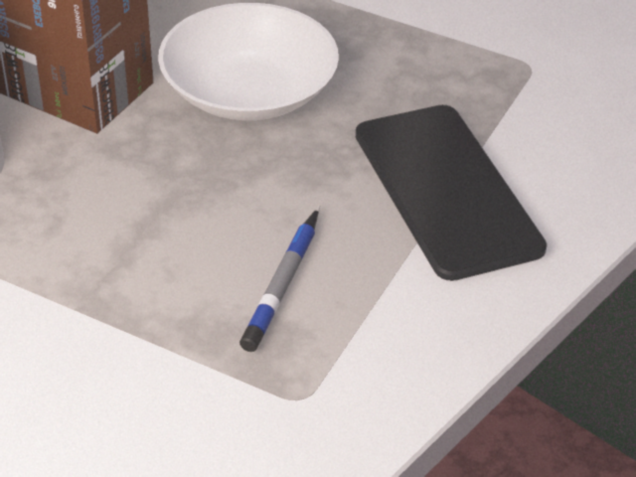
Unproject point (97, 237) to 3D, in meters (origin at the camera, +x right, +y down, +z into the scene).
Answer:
(-0.135, -0.001, 0.862)

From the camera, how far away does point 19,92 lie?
0.948 metres

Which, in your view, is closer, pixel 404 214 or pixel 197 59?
pixel 404 214

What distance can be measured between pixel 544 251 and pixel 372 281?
0.107 meters

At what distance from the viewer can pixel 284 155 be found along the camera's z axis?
3.020 feet

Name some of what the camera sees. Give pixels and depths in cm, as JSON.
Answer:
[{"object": "bowl", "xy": [248, 60], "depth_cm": 98.7}]

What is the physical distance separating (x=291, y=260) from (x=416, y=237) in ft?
0.267

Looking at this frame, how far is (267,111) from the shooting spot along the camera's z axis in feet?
2.979

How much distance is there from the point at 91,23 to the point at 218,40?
0.432ft

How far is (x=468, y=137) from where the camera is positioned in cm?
92.5

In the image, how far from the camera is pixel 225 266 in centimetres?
84.5

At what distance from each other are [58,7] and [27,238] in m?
0.146

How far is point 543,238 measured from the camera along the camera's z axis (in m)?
0.857

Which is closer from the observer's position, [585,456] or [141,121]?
[141,121]

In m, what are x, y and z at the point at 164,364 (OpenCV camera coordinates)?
(-0.087, 0.071, 0.790)

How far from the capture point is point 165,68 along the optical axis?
0.936 m

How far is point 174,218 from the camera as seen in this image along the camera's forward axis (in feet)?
2.871

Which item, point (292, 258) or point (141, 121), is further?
point (141, 121)
